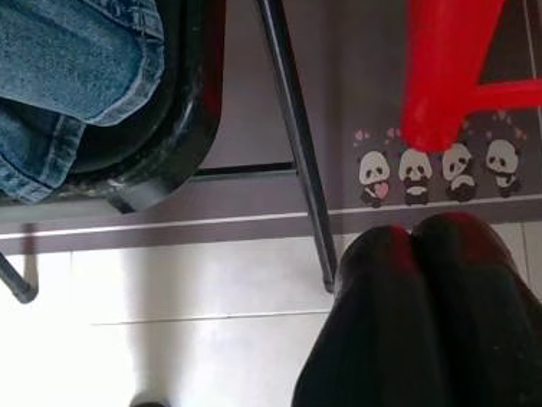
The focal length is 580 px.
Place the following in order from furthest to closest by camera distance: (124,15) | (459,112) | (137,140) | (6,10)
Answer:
(459,112) > (137,140) > (124,15) > (6,10)

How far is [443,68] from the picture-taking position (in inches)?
19.68

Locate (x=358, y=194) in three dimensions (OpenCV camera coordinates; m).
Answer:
(0.105, -0.010, 0.680)

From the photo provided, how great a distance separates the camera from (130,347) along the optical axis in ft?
2.326

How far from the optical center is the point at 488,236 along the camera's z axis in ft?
0.270

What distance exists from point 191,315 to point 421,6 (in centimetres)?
43.3

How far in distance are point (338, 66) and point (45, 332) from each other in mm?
493

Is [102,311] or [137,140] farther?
[102,311]

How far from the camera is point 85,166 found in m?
0.317

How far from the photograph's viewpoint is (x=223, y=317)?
68.8cm

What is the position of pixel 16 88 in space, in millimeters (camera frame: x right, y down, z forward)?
(-92, -42, 221)

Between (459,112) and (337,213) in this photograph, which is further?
(337,213)

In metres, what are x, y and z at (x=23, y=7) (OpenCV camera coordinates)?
(-0.085, -0.068, 0.211)

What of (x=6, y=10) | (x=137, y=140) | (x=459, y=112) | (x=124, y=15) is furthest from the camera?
(x=459, y=112)

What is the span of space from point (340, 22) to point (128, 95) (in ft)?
1.736

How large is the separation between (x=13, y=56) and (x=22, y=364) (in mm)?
625

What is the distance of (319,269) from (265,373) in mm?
134

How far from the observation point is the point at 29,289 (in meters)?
0.750

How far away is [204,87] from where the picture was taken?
1.022ft

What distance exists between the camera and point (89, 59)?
0.235 metres

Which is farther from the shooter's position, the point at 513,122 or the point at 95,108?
the point at 513,122

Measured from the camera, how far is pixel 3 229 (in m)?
0.789

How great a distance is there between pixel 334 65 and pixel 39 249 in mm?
444
